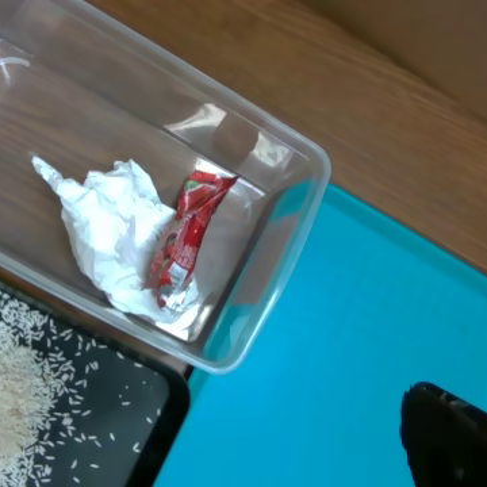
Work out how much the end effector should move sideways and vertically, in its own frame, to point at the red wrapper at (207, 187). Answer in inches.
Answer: Right: 0.4 in; down: 2.1 in
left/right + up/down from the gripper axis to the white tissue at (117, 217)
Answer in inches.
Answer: Left: 2.4 in; down: 2.4 in
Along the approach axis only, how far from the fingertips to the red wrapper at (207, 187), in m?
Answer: 0.303 m
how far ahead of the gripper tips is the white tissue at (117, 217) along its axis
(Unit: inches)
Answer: 9.8 in
